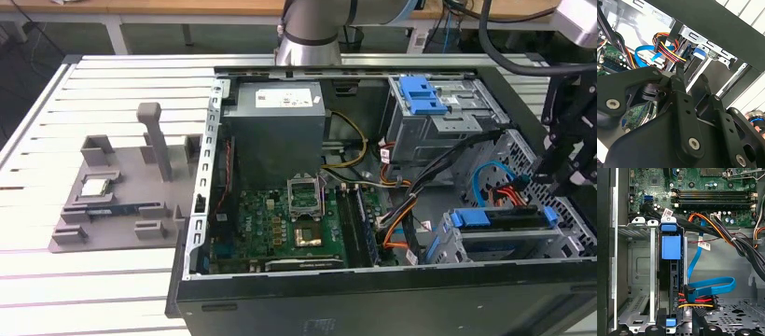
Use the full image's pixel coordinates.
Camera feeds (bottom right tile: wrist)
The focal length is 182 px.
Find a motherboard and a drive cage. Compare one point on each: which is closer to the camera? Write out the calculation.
Motherboard: at (706, 176), depth ≈ 34.9 cm
Drive cage: at (671, 267), depth ≈ 20.9 cm
Depths: 20.9 < 34.9
Closer to the camera: drive cage
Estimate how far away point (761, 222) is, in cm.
33.9
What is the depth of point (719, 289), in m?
0.195
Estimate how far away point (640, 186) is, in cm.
34.8
